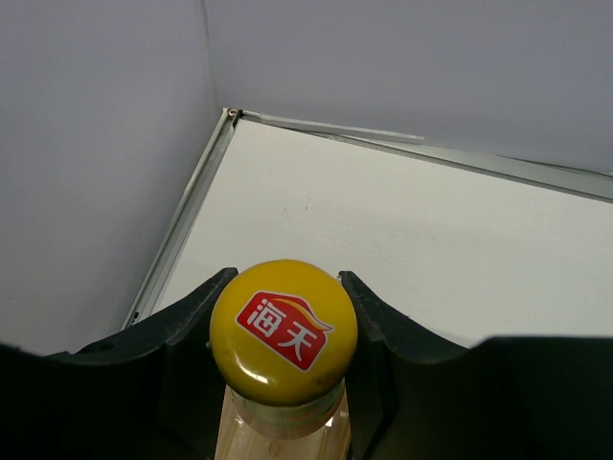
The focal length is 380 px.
**Question:** Which is further into the scene, pixel [34, 46] or the slim bottle seen at [283, 331]? Answer in a sentence.
**Answer:** In this photo, of pixel [34, 46] and the slim bottle seen at [283, 331], the more distant one is pixel [34, 46].

**Question:** Which is further into the scene, pixel [229, 428] or pixel [203, 304]? Answer in a sentence.
**Answer:** In this photo, of pixel [229, 428] and pixel [203, 304], the more distant one is pixel [229, 428].

**Question:** Which is further into the scene, pixel [393, 128] or pixel [217, 391]? Answer in a sentence.
**Answer:** In this photo, of pixel [393, 128] and pixel [217, 391], the more distant one is pixel [393, 128].

**Question:** Pixel [442, 98]: less than 20 centimeters from camera?
**Answer:** no

**Question:** how far away is pixel [464, 290] from the camera in this shot
In centimeters, please. Answer in a sentence.
**Answer:** Measured from the camera, pixel [464, 290] is 30.1 centimeters away.

**Question:** Checking: how far is the slim bottle seen at [283, 331] from pixel [34, 46]? In centimeters, please. Answer in a sentence.
**Answer:** From the slim bottle seen at [283, 331] to pixel [34, 46] it is 20.0 centimeters.

**Question:** Distance, pixel [217, 391] to pixel [203, 304]? In centimeters, please. Answer in a sentence.
**Answer:** As the crow flies, pixel [217, 391] to pixel [203, 304] is 2.8 centimeters.

